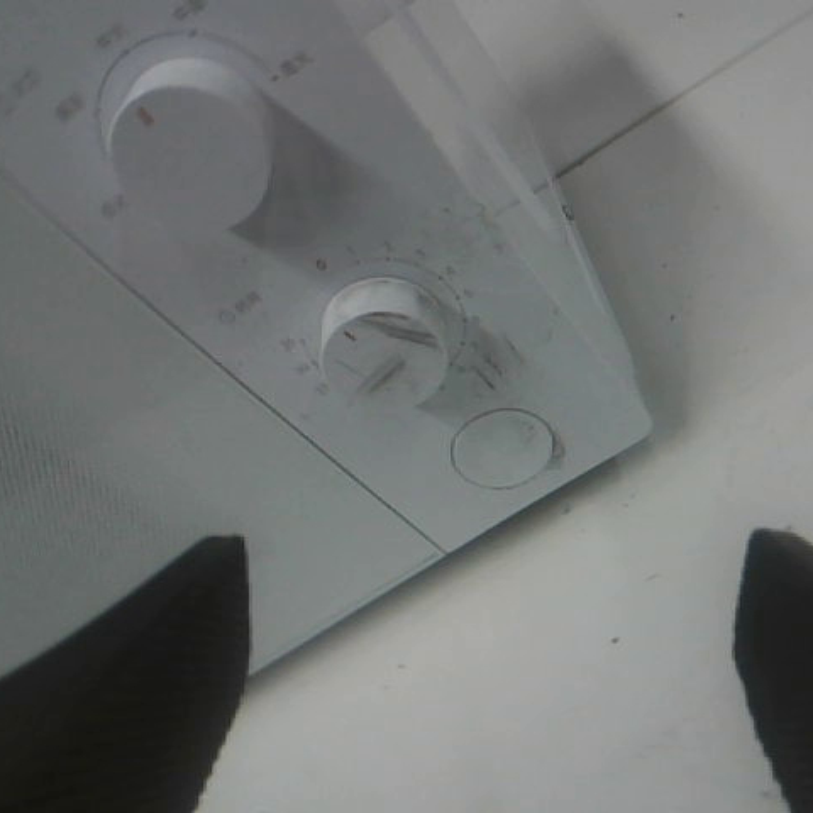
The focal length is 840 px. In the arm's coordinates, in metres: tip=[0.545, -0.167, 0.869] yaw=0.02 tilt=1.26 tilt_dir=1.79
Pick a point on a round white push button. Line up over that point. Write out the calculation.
Round white push button: pixel (503, 453)
Going straight down, the gripper lands: below the image
Error right in the image ≈ -0.051 m
Error up in the image ≈ 0.128 m
Image right, in the arm's axes = (cos(yaw), sin(yaw)) = (cos(0.02), sin(0.02)) = (1.000, 0.020)
Image up, in the arm's axes = (-sin(yaw), cos(yaw)) = (-0.020, 1.000)
Move = error right · image right + error up · image up = -0.051 · (1.000, 0.020) + 0.128 · (-0.020, 1.000) = (-0.054, 0.127) m
Goal = tip + move = (0.545, -0.167) + (-0.054, 0.127) = (0.491, -0.040) m
Length of the move = √((-0.054)² + 0.127²) = 0.138 m
Lined up to begin with (within 0.02 m)? 0.138 ≥ 0.02, so no
